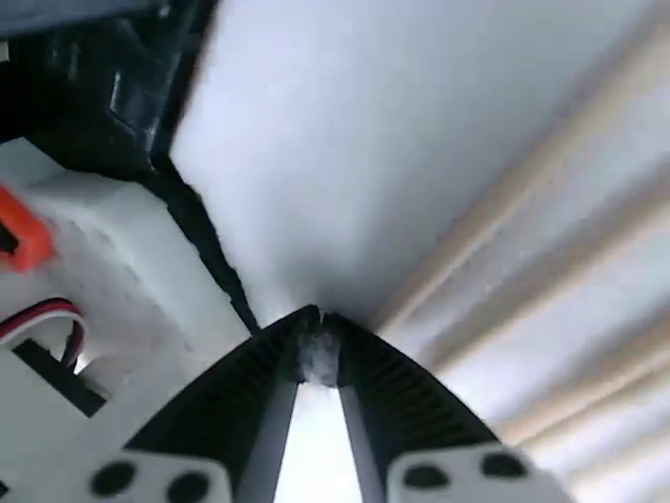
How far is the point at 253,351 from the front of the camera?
11.1 centimetres

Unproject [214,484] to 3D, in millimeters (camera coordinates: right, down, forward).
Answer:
(-18, 37, 73)

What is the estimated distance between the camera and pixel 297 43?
0.10 m

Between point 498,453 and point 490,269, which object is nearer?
point 498,453

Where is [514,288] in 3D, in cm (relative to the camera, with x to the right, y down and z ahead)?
(4.7, 1.1, 12.0)

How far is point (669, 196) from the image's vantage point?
3.84 inches

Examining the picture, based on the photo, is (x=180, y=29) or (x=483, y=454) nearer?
(x=483, y=454)

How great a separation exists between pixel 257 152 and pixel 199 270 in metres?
0.05

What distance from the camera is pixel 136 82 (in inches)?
4.83

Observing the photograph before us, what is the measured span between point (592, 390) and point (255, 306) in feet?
0.33

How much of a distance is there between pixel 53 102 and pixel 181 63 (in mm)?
46

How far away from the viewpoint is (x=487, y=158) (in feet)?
0.34

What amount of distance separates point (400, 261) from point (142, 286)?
75 mm

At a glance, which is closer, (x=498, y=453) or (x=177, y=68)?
(x=498, y=453)

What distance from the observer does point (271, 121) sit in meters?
0.12

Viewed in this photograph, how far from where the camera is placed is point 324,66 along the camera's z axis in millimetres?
105

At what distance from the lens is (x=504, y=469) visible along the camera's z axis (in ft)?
0.24

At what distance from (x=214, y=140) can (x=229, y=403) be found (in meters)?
0.07

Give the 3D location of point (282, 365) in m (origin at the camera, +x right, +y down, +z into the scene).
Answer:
(-0.011, 0.027, 0.108)

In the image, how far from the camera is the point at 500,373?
137 mm

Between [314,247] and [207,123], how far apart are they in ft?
0.14
